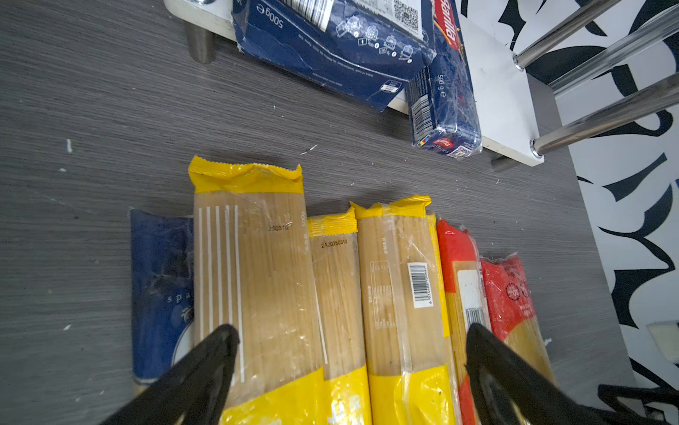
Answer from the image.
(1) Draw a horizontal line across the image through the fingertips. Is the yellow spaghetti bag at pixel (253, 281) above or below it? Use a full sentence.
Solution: The yellow spaghetti bag at pixel (253, 281) appears above the fingertips in the image.
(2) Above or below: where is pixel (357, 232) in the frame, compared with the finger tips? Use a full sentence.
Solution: Pixel (357, 232) appears above the finger tips in the frame.
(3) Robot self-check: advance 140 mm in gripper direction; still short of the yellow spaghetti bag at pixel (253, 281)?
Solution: No
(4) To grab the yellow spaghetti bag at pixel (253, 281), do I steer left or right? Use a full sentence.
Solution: Aligning the TCP with the yellow spaghetti bag at pixel (253, 281) requires a shift to the left.
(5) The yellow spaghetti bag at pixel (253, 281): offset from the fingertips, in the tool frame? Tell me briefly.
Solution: Go 66 mm left, 35 mm down and 68 mm forward.
